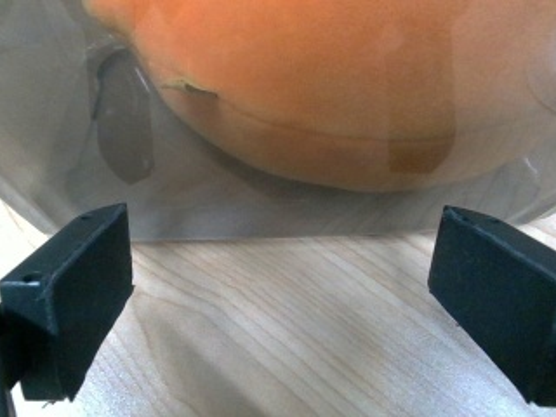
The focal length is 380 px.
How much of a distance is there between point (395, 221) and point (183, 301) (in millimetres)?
76

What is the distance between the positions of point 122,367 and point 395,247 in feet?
0.317

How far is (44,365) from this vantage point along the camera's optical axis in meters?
0.061

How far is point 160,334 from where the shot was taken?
112mm

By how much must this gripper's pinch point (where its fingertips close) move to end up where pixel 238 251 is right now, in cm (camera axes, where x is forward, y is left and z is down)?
(1.7, 1.2, 0.8)

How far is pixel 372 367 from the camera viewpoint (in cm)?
11.3

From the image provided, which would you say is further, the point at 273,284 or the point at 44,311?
the point at 273,284

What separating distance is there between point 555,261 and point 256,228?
82mm

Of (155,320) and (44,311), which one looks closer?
(44,311)

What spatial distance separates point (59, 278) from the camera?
6.0 cm

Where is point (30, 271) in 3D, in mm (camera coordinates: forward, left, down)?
(60, 42, 11)

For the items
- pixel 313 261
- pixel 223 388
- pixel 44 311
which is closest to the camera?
pixel 44 311

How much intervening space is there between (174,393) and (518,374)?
8.2cm

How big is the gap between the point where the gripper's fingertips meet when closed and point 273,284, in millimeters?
22

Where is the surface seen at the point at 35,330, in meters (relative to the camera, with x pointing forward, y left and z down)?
(0.059, 0.040, 0.020)

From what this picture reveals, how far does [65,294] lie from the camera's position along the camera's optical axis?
0.062 m

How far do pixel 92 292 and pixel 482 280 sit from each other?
76 millimetres

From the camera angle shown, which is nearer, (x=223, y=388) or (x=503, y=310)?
(x=503, y=310)

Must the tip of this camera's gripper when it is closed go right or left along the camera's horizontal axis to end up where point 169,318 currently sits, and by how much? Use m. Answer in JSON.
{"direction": "left", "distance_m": 0.032}

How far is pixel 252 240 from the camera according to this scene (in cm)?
13.3

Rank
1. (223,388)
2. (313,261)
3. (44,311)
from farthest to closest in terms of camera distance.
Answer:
(313,261)
(223,388)
(44,311)

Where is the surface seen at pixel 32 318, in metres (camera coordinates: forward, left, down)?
(0.058, 0.040, 0.018)

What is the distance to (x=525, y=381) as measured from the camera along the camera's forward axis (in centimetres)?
6.9

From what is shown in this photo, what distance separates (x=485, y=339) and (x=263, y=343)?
0.060m

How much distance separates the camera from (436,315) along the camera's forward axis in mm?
123

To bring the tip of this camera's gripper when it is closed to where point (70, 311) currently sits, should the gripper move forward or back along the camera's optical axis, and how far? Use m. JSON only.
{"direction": "back", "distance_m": 0.049}

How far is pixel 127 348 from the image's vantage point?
0.109 meters
